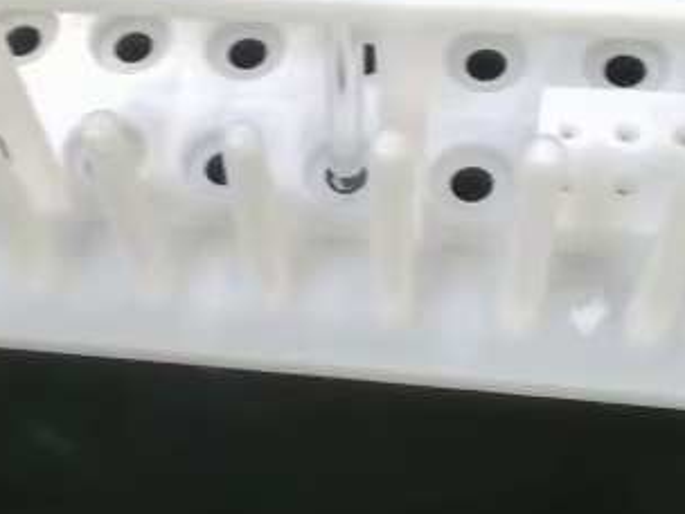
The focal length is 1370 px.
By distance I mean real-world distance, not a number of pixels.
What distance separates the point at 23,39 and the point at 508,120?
0.408ft

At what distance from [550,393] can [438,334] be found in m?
0.027

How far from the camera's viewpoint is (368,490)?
11.36 inches

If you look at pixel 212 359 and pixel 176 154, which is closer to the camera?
pixel 212 359

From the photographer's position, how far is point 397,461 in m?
0.292

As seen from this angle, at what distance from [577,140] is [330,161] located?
0.180ft

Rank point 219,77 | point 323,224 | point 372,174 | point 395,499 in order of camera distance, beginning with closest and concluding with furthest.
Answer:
point 372,174, point 395,499, point 323,224, point 219,77

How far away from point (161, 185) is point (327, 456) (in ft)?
0.250

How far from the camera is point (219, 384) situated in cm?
30.1

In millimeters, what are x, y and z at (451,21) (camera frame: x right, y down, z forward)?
(18, -40, 239)

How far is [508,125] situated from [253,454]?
9.6cm

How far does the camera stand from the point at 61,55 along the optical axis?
13.44 inches

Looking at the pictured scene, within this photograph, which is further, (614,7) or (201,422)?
(201,422)

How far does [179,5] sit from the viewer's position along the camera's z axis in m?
0.243

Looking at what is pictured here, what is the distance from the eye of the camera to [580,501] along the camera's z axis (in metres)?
0.286

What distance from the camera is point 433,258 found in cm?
30.6

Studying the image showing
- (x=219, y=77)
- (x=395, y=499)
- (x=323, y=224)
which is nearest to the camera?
(x=395, y=499)

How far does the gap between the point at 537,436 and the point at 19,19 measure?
0.168 m

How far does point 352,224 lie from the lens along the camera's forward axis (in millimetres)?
312

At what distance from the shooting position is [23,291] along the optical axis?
0.308 metres

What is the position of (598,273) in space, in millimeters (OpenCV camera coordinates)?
(54, 4, 301)

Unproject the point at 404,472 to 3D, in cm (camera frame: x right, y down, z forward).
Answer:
(1.3, 4.6, 29.0)
